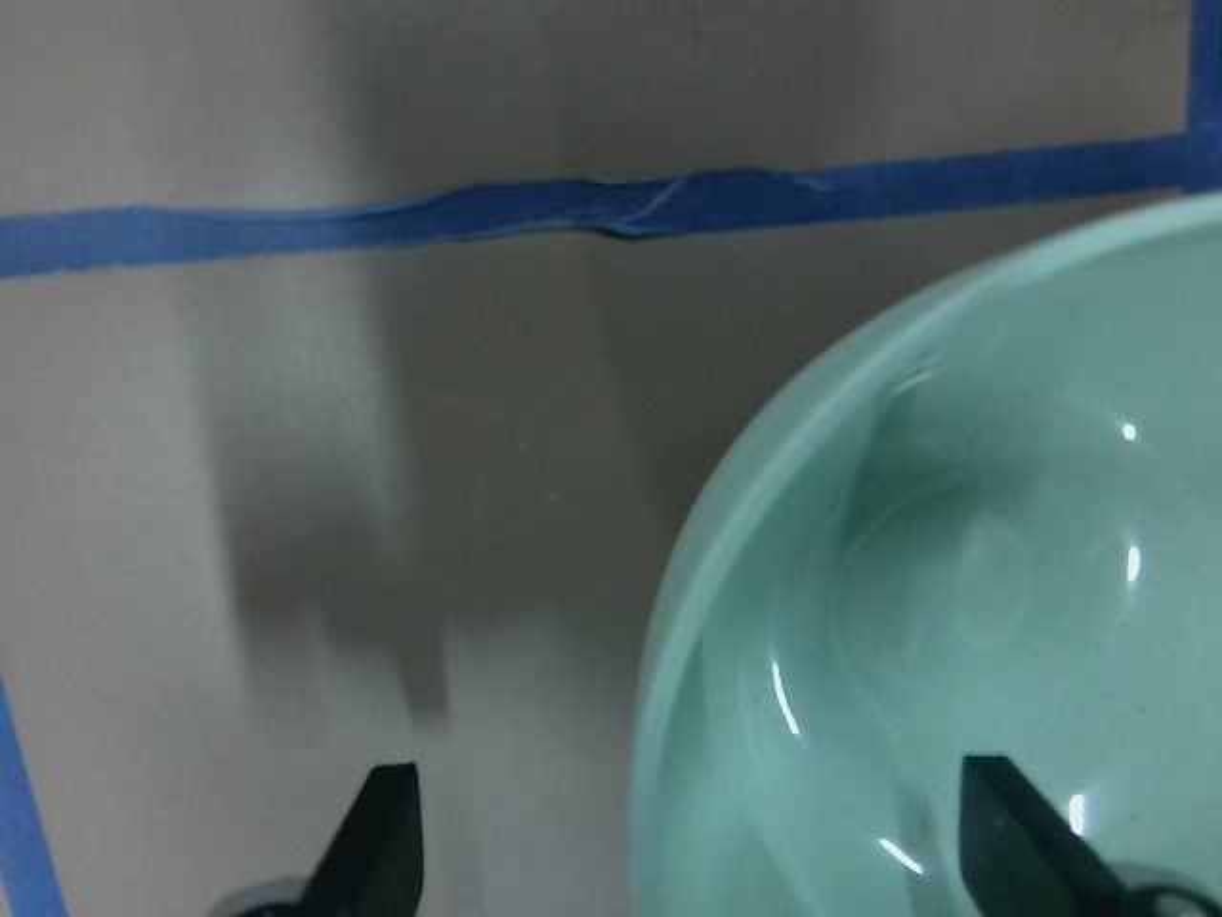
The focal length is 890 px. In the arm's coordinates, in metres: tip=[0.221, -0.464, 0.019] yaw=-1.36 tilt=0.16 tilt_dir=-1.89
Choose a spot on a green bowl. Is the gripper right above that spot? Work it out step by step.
Green bowl: pixel (948, 554)
Spot straight below the gripper: (684, 779)
Gap right in the picture ≈ 0.055 m
Gap up in the picture ≈ 0.034 m
Picture right, in the arm's axes = (cos(yaw), sin(yaw)) = (cos(-1.36), sin(-1.36)) = (0.209, -0.978)
Picture up, in the arm's axes = (-sin(yaw), cos(yaw)) = (0.978, 0.209)
Move = gap right * picture right + gap up * picture up = 0.055 * (0.209, -0.978) + 0.034 * (0.978, 0.209) = (0.045, -0.047) m
Goal = tip + move = (0.221, -0.464) + (0.045, -0.047) = (0.266, -0.511) m
Distance to move = sqrt(0.045^2 + (-0.047)^2) = 0.065 m
Lined up (within 0.02 m)? 0.065 >= 0.02, so no
